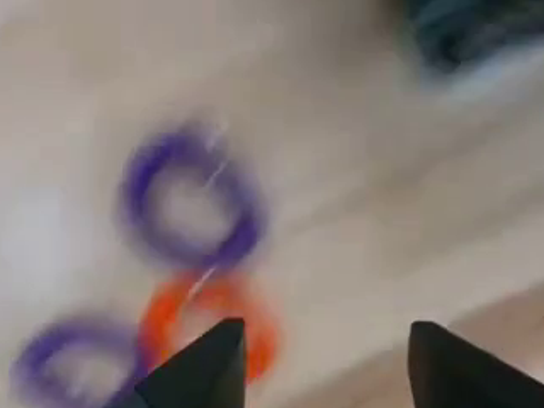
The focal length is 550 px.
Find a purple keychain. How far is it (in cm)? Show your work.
Position in the image: (179, 152)
Edges: (138, 152), (243, 258)
Span in the image = √((243 − 138)² + (258 − 152)²) = 149 px
Actual span ≈ 5.7 cm
Depth = focal length × actual span / span in the image = 550 × 5.7 / 149 = 21.0 cm
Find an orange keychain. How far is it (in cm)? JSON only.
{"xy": [213, 293], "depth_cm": 22.7}
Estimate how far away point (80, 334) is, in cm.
22.8
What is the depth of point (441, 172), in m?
0.217
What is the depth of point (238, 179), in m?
0.212
